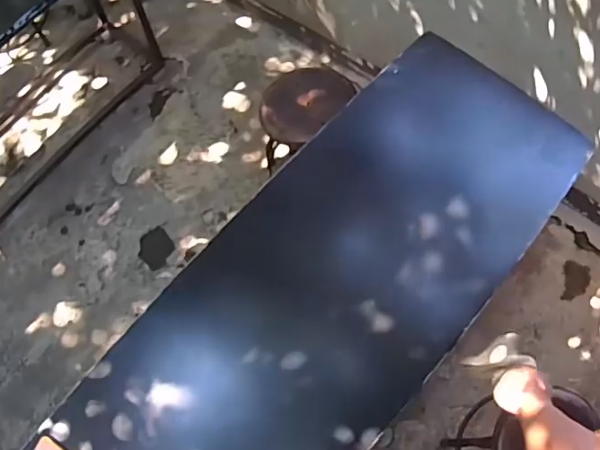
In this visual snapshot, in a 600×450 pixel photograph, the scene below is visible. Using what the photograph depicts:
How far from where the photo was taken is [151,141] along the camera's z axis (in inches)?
74.93

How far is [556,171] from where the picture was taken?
100.1 centimetres

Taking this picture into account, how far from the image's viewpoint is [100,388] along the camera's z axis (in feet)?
2.98

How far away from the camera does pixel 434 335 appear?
0.93m

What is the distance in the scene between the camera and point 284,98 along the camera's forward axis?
141.9 cm

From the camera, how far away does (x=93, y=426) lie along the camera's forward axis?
2.933 feet
